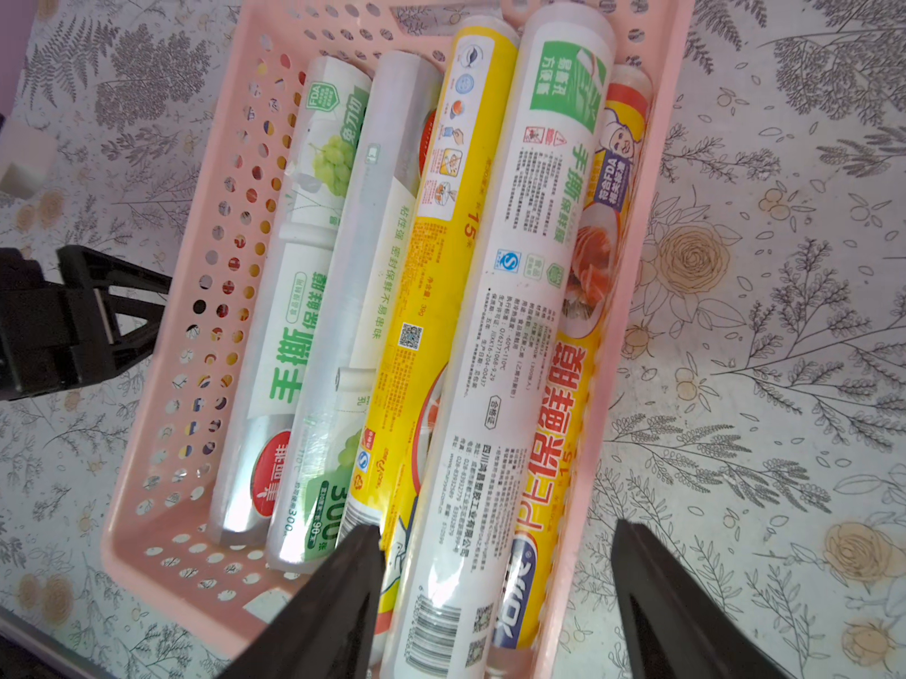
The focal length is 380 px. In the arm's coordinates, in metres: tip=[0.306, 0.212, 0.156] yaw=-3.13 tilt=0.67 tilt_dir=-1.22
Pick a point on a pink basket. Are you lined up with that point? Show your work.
Pink basket: pixel (196, 581)
Where the gripper would land if lowered straight down: (549, 473)
Gap right in the image: about -0.195 m
Gap up in the image: about -0.061 m
Image right, in the arm's axes = (cos(yaw), sin(yaw)) = (cos(-3.13), sin(-3.13)) = (-1.000, -0.012)
Image up, in the arm's axes = (-sin(yaw), cos(yaw)) = (0.012, -1.000)
Move = gap right * image right + gap up * image up = -0.195 * (-1.000, -0.012) + (-0.061) * (0.012, -1.000) = (0.194, 0.063) m
Goal = tip + move = (0.306, 0.212) + (0.194, 0.063) = (0.500, 0.275) m
Length of the move = sqrt(0.194^2 + 0.063^2) = 0.204 m
Lined up (within 0.02 m)? 0.204 >= 0.02, so no
